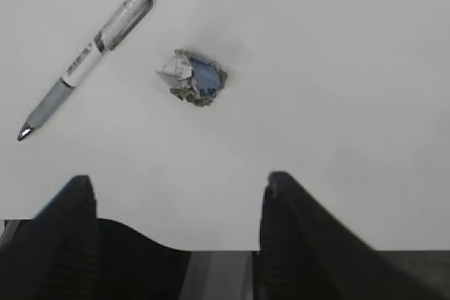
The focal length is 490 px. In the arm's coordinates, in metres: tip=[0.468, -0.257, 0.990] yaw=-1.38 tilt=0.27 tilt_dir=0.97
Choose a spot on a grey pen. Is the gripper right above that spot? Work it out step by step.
Grey pen: at (139, 3)
Going straight down, the gripper lands at: (230, 51)
Gap right in the image ≈ -0.057 m
Gap up in the image ≈ 0.030 m
Image right, in the arm's axes = (cos(yaw), sin(yaw)) = (cos(-1.38), sin(-1.38)) = (0.190, -0.982)
Image up, in the arm's axes = (-sin(yaw), cos(yaw)) = (0.982, 0.190)
Move = gap right × image right + gap up × image up = -0.057 × (0.190, -0.982) + 0.030 × (0.982, 0.190) = (0.019, 0.062) m
Goal = tip + move = (0.468, -0.257) + (0.019, 0.062) = (0.487, -0.195) m
Length of the move = √(0.019² + 0.062²) = 0.065 m
Lined up (within 0.02 m)? 0.065 ≥ 0.02, so no
